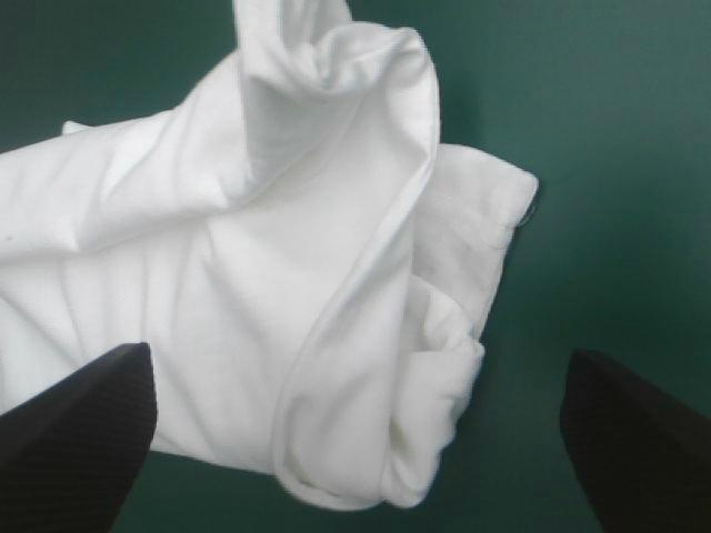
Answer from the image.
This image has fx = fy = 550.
**Give me the range from the camera to the surface at (293, 292). Answer in inches. Return JSON.**
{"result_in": 6.8}

**Please tell me the depth of the surface at (437, 401) as seen from the camera. Answer in inches. Return JSON.**
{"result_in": 6.6}

**the depth at the T-shirt located at (279, 279)? Answer in inches. Return JSON.**
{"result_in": 6.9}

**Is the surface at (467, 147) less than 3 inches away from where the picture was taken? Return JSON.**
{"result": false}

**Now find how far the surface at (467, 147) is from the T-shirt located at (279, 279). Answer in inches. Return JSON.**
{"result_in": 2.9}

